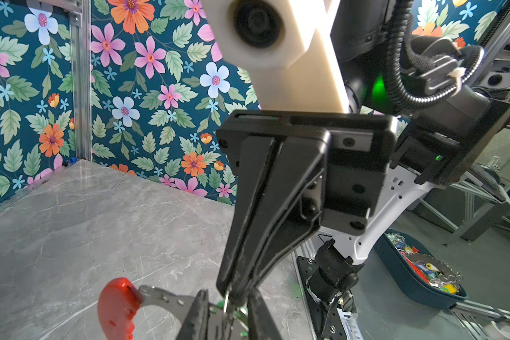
1. Should the jaws be shifted right to match up with the red segment at pixel x=117, y=302? (yes/no)
No
2. How far forward until the jaws are level with the red segment at pixel x=117, y=302? Give it in inches.
~1.1 in
